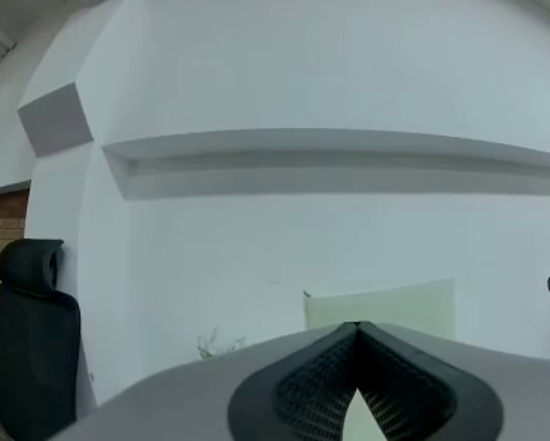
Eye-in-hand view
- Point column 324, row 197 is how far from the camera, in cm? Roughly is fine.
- 74 cm
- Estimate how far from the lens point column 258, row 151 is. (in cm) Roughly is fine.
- 79 cm
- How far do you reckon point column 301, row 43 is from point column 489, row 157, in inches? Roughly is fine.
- 34 in
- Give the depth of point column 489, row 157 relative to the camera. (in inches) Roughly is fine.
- 24 in
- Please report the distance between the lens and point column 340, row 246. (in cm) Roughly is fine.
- 71 cm
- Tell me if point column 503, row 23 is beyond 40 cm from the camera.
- yes
